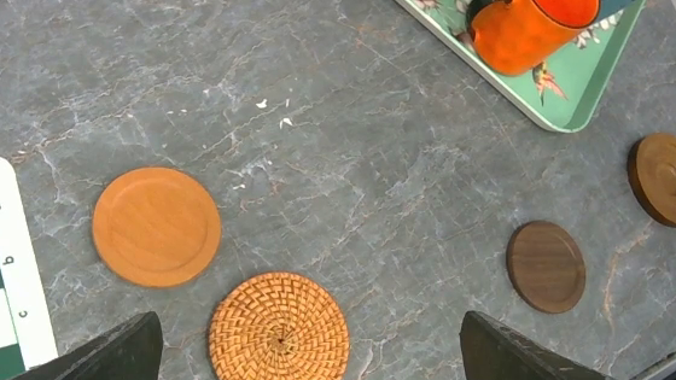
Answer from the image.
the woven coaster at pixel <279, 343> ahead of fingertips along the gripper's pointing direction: 4.7 inches
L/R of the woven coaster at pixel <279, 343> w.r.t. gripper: Left
